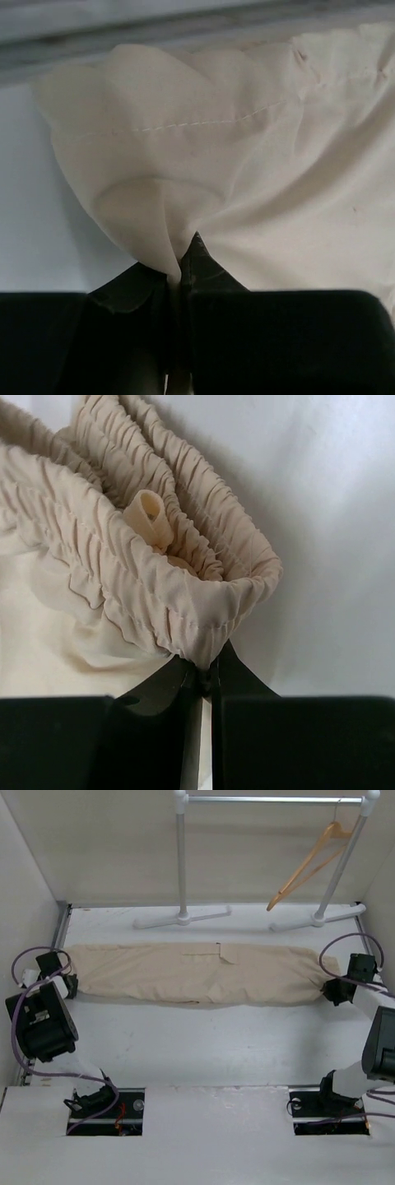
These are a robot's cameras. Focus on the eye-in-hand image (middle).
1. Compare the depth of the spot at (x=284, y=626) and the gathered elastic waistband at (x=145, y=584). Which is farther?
the spot at (x=284, y=626)
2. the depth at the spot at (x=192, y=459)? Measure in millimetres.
137 mm
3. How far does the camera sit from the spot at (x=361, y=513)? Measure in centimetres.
12 cm
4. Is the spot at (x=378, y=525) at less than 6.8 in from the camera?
yes
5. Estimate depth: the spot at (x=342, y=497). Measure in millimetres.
119 mm
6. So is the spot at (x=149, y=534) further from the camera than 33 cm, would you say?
no
